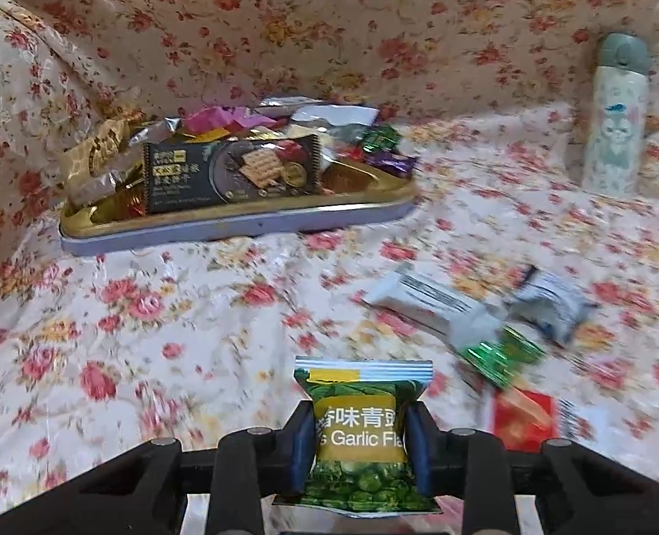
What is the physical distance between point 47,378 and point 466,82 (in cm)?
49.8

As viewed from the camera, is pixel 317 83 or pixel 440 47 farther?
pixel 317 83

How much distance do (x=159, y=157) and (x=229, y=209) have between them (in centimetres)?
7.3

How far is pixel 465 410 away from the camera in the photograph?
0.734ft

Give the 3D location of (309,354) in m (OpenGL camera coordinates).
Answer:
(-0.012, -0.051, -0.255)

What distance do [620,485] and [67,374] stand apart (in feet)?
0.927

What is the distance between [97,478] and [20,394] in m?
0.215

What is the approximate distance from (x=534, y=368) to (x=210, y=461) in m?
0.218

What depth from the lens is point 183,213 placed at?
31.6 centimetres

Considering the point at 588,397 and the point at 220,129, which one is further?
the point at 220,129

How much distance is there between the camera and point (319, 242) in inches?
13.04

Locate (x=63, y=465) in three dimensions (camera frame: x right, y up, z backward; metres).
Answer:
(-0.149, -0.103, -0.190)

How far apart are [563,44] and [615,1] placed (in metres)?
0.088

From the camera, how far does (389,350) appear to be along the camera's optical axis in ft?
0.848

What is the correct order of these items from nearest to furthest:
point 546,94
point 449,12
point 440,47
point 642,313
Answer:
point 642,313 < point 449,12 < point 440,47 < point 546,94

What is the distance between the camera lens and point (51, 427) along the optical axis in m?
0.207

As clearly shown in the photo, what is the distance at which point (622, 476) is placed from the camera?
0.065 metres

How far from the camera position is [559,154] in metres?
0.488

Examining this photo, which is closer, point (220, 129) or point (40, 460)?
point (40, 460)

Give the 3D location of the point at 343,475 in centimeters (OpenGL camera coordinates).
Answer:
(0.3, -6.1, -11.9)

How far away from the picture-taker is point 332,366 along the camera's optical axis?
156 mm

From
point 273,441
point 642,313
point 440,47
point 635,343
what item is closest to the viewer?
point 273,441

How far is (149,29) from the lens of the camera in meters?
0.394
